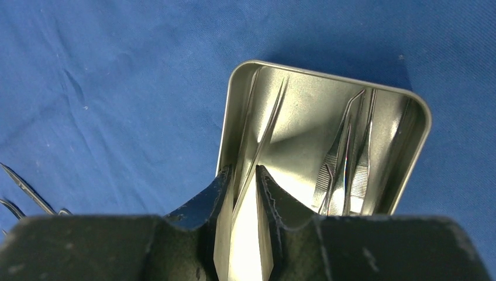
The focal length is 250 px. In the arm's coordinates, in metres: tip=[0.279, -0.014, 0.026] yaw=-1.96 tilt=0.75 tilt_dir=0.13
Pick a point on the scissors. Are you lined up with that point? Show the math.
Scissors: pixel (19, 181)
Where the gripper would land, going straight down: (249, 165)
Offset right in the picture ≈ -0.312 m
Offset up in the picture ≈ -0.070 m
Picture right, in the arm's axes = (cos(yaw), sin(yaw)) = (cos(-1.96), sin(-1.96)) = (-0.379, -0.925)
Picture up, in the arm's axes = (-sin(yaw), cos(yaw)) = (0.925, -0.379)
Move = offset right × picture right + offset up × picture up = -0.312 × (-0.379, -0.925) + (-0.070) × (0.925, -0.379) = (0.053, 0.315) m
Goal = tip + move = (0.279, -0.014) + (0.053, 0.315) = (0.332, 0.301) m
Length of the move = √(0.053² + 0.315²) = 0.319 m
Lined up (within 0.02 m)? 0.319 ≥ 0.02, so no
